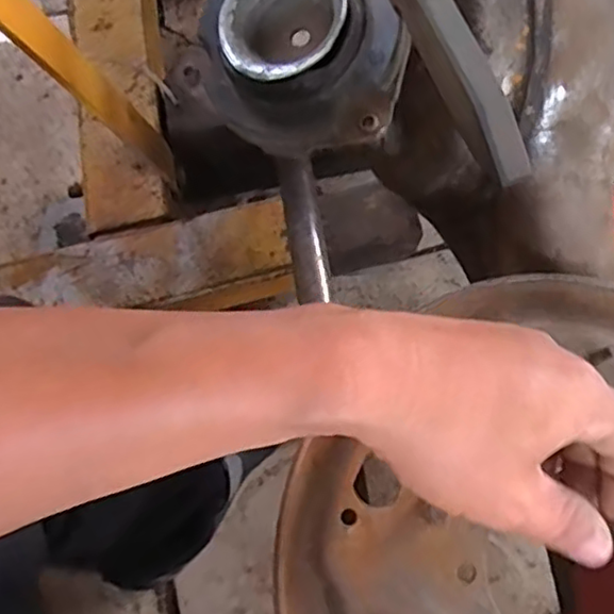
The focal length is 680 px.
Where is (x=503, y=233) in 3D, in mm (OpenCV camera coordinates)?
(125, -47, 422)

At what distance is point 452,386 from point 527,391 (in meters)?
0.027

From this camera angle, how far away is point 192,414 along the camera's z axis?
22.1 centimetres

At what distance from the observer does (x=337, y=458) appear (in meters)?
0.370

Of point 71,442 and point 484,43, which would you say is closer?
point 71,442

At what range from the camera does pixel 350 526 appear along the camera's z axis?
1.189 ft

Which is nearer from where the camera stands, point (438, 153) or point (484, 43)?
point (484, 43)

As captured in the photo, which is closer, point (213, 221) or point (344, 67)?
point (344, 67)

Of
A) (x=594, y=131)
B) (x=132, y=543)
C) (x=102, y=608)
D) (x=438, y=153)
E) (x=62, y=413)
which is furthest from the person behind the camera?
(x=102, y=608)

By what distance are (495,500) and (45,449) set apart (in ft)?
0.485

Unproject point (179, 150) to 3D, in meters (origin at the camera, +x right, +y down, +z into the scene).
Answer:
(-0.118, -0.147, 0.639)

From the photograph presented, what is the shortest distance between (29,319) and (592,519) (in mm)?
215

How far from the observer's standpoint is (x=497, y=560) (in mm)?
697

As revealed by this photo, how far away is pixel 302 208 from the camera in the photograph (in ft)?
1.342

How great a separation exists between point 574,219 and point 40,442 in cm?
31.5

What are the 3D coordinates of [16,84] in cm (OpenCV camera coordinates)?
(-32.9, -25.4, 78.5)

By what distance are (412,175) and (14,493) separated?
0.318 meters

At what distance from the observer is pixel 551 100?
0.374 meters

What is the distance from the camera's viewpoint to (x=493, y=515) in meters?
0.238

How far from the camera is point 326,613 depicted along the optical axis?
14.37 inches

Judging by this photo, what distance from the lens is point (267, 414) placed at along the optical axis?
0.221 metres

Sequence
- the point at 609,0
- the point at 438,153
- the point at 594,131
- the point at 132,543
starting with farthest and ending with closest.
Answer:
the point at 132,543
the point at 438,153
the point at 594,131
the point at 609,0

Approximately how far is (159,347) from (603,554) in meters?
0.185
